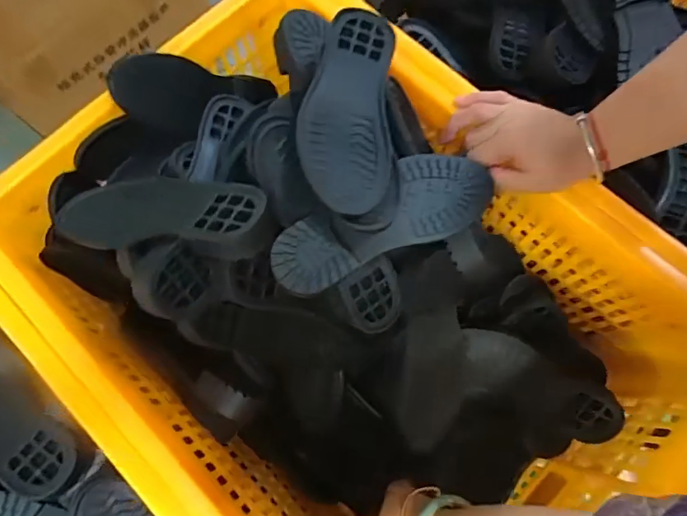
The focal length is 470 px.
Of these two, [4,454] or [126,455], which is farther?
[4,454]

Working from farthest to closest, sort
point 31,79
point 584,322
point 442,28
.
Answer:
point 31,79
point 442,28
point 584,322

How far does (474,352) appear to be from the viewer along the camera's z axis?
49.4 cm

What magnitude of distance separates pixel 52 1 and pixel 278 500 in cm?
99.2

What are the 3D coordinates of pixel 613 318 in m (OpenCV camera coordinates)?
(0.289, 0.065, 0.504)

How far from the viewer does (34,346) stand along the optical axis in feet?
1.306

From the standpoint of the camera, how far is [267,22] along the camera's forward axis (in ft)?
1.744

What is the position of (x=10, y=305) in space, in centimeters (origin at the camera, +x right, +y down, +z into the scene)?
(-29.1, 4.1, 41.1)

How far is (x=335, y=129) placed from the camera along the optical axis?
388 millimetres

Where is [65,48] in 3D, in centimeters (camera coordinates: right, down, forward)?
(-59.3, -44.7, 100.2)

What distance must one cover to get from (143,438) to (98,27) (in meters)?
0.973

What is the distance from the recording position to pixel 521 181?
1.362 feet

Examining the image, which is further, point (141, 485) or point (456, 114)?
point (456, 114)

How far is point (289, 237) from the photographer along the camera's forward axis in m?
0.373

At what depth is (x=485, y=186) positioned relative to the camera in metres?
0.416

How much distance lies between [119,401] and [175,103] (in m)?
0.291

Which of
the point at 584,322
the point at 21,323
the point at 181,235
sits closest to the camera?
the point at 181,235

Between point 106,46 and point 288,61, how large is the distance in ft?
2.644

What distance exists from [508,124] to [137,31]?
993mm

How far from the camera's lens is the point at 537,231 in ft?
1.619

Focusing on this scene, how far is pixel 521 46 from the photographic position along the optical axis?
2.039 ft

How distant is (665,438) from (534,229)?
0.220 metres

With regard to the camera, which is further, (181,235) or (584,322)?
(584,322)
